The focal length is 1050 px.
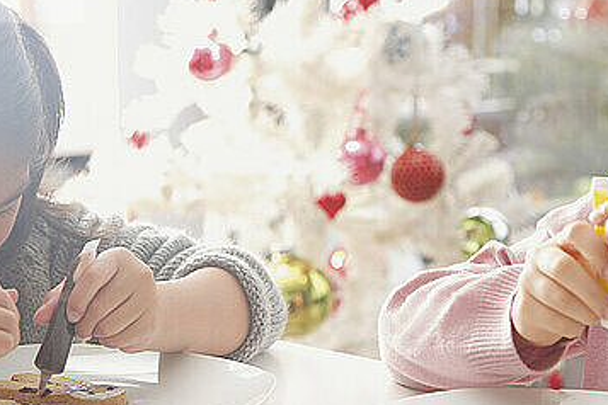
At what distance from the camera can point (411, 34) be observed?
2.08 m

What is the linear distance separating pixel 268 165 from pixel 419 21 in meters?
0.43

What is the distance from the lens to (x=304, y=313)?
6.14 ft

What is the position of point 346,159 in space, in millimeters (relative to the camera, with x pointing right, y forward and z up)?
(81, 2004, 82)

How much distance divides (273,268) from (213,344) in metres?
0.94

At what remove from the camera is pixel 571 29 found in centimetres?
250

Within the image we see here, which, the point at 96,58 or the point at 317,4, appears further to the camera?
the point at 317,4

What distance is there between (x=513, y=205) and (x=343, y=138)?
0.41 meters

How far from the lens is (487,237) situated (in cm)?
206

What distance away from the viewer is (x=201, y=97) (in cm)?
206

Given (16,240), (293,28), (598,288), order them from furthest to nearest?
(293,28), (16,240), (598,288)

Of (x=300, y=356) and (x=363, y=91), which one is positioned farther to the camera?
(x=363, y=91)

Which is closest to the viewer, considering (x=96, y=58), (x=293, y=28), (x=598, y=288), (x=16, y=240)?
(x=598, y=288)

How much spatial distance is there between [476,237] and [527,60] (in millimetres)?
669

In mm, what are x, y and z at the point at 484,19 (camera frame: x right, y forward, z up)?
(436, 2541, 441)

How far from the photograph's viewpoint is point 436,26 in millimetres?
2295

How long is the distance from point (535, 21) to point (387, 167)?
66 centimetres

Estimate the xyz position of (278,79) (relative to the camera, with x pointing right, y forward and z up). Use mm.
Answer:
(-50, 2084, 243)

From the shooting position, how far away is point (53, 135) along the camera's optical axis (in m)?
0.97

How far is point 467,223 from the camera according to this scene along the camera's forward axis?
6.81 ft

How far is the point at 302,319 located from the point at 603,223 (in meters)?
1.21

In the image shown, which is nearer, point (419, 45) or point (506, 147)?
point (419, 45)

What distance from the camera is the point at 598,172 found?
2.54m
